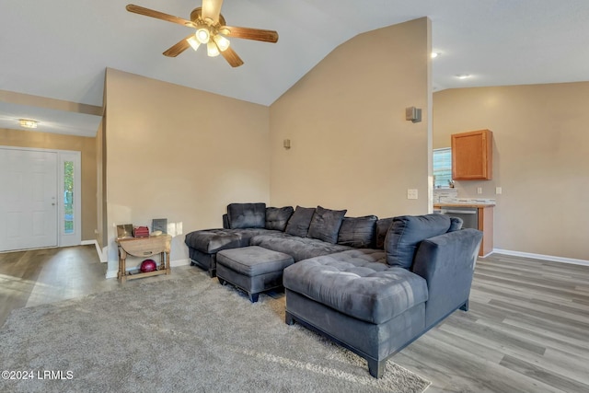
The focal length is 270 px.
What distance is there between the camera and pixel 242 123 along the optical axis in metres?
5.18

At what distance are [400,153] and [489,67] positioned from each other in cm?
214

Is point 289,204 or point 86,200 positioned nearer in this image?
point 289,204

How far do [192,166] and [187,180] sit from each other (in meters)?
0.26

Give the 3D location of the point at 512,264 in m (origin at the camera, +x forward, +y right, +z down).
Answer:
(4.36, 3.46, 1.08)

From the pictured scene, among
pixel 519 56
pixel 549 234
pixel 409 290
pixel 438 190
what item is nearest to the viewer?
pixel 409 290

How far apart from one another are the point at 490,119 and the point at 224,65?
492cm

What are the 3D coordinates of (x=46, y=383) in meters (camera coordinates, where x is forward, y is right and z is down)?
(1.69, -1.53, 1.15)

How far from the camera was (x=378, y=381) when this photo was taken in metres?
1.69

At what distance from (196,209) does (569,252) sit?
6145 mm

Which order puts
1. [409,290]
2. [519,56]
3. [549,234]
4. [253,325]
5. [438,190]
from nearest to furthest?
[409,290]
[253,325]
[519,56]
[549,234]
[438,190]

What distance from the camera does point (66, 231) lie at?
19.6 ft

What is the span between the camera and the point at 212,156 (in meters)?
4.77

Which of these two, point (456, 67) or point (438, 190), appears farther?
point (438, 190)

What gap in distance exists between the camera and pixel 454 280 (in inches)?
94.8

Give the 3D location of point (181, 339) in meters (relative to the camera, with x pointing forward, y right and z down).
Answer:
(2.19, -0.90, 1.14)

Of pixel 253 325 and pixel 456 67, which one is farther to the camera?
pixel 456 67

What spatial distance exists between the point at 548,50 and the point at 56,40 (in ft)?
19.3

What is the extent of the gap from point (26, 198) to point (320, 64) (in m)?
6.39

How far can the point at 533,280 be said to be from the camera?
360 centimetres

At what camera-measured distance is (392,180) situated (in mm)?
3615

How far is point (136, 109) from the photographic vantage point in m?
3.99

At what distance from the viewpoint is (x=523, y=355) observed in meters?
1.96
